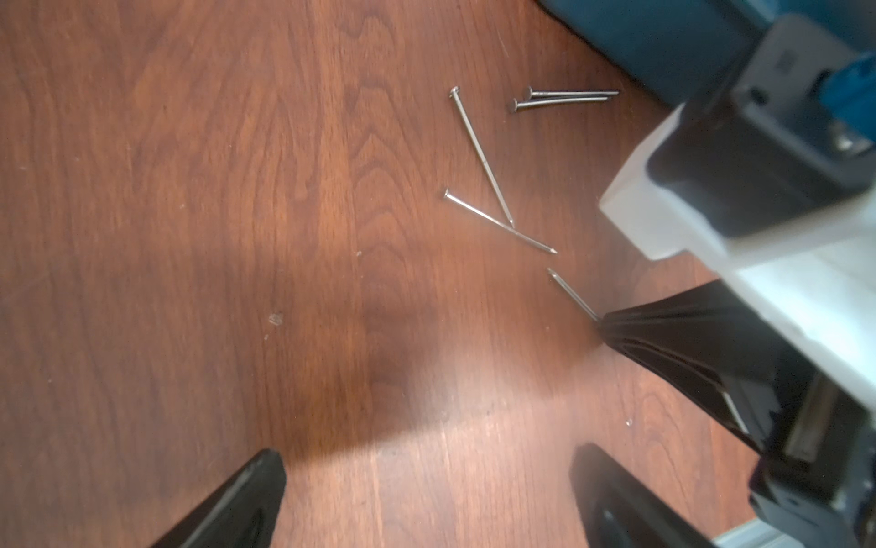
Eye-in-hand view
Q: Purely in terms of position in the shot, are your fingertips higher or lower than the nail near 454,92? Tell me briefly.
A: The fingertips are lower in the shot.
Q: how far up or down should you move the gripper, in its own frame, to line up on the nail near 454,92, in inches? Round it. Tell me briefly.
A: You'd move 4 inches up.
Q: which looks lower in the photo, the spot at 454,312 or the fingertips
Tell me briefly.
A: The fingertips are lower in the photo.
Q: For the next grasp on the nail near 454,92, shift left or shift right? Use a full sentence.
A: Relative to the end effector, the nail near 454,92 falls on the right.
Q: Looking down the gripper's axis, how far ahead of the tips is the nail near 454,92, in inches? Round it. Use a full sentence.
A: Along where the gripper points, the separation between its tips and the nail near 454,92 is 5 inches.
